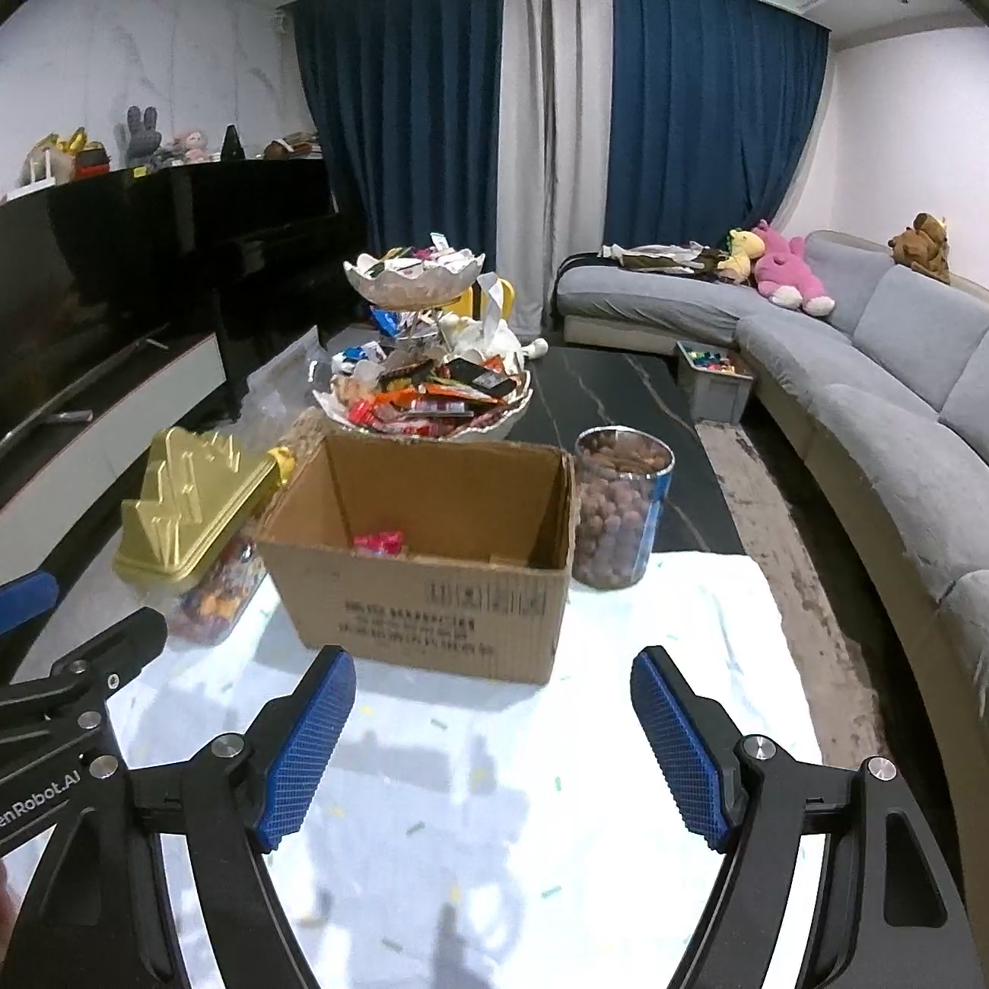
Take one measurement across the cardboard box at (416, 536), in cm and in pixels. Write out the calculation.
Real span ~ 19.9 cm
Edge pixels: (402, 664), (427, 440)
Span in pixels = sqrt((427 - 402)**2 + (664 - 440)**2) = 225 px
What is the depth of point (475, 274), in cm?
57.0
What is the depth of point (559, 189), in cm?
200.0
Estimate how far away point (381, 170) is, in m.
1.995
